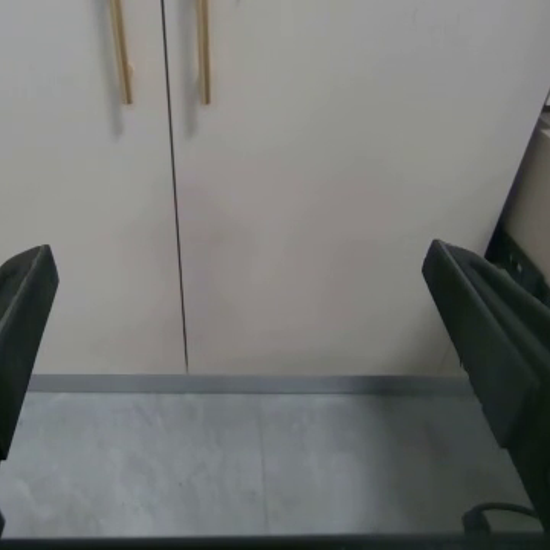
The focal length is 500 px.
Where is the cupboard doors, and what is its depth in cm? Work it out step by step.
Pixel: (332, 153)
Edge pixels: (176, 187), (509, 187)
Size in the image = 509 - 176 = 333 px
True size ≈ 37.1 cm
Depth = focal length · true size / size in the image = 500 · 37.1 / 333 = 55.7 cm
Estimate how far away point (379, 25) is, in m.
0.452
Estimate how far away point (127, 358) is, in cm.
74.8
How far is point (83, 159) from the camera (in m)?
0.544
